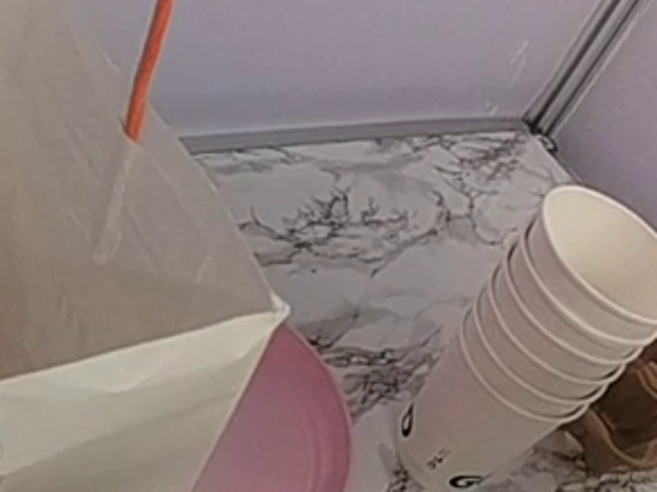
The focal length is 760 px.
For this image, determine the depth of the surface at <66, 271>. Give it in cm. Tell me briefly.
The z-distance from the camera to the surface at <66, 271> is 21.6 centimeters.
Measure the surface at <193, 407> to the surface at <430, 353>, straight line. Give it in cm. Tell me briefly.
Measured point to point, the surface at <193, 407> and the surface at <430, 353> are 41.2 centimeters apart.
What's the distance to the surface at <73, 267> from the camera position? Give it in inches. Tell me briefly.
The surface at <73, 267> is at a depth of 8.3 inches.
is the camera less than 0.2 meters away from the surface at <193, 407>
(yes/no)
Yes.
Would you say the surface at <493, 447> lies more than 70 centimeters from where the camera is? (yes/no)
No.
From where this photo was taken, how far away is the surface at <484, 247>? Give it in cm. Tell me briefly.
The range from the camera to the surface at <484, 247> is 65.8 centimeters.
